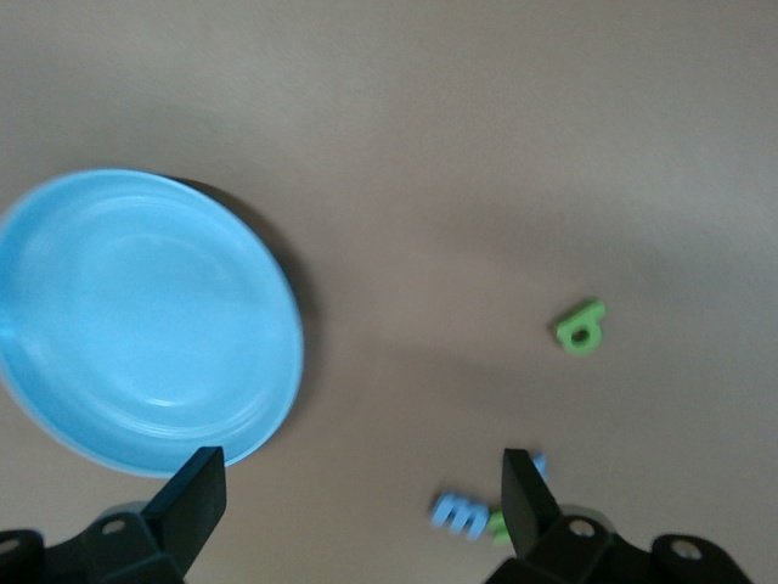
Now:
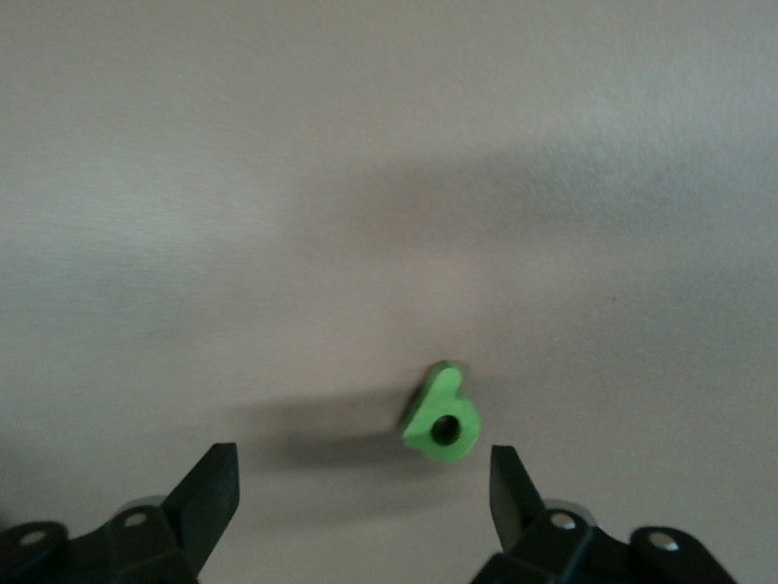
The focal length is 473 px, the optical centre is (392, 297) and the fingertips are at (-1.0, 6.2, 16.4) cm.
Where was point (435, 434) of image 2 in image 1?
[573, 339]
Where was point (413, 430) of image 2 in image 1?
[561, 333]
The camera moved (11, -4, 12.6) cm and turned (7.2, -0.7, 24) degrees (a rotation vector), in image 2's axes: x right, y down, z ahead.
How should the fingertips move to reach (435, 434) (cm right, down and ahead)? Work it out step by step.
Match in image 1: (573, 339)
Lens distortion: small
Without the rotation = (573, 339) rotated by (-7.2, 0.7, -24) degrees = (595, 318)
Shift in x = 595 − 435 = 160 px
Pixels from centre = 595 − 392 = 203 px
Depth = (focal length × move right − pixels from centre × move ahead) / shift = (473 × 11 − 203 × 12.6) / 160 = (5203 − 2557.8) / 160 = 2645.2 / 160 = 16.5 cm
Right of the camera = (x − centre x) × depth / focal length = (435 − 392) × 16.5 / 473 = 1.5 cm
Down from the camera = (y − centre y) × depth / focal length = (434 − 297) × 16.5 / 473 = 4.8 cm
From the fingertips = (right, down, depth) − fingertips = (1.5, 4.8, 16.5) − (-1.0, 6.2, 16.4) = (2.5, -1.4, 0.1) cm
Between the fingers? maybe
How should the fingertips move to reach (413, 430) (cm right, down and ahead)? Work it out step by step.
Match in image 1: (561, 333)
Lens distortion: small
Without the rotation = (561, 333) rotated by (-7.2, 0.7, -24) degrees = (581, 318)
Shift in x = 581 − 413 = 168 px
Pixels from centre = 581 − 392 = 189 px
Depth = (focal length × move right − pixels from centre × move ahead) / shift = (473 × 11 − 189 × 12.6) / 168 = (5203 − 2381.4) / 168 = 2821.6 / 168 = 16.8 cm
Right of the camera = (x − centre x) × depth / focal length = (413 − 392) × 16.8 / 473 = 0.7 cm
Down from the camera = (y − centre y) × depth / focal length = (430 − 297) × 16.8 / 473 = 4.7 cm
From the fingertips = (right, down, depth) − fingertips = (0.7, 4.7, 16.8) − (-1.0, 6.2, 16.4) = (1.7, -1.5, 0.4) cm
Between the fingers? maybe
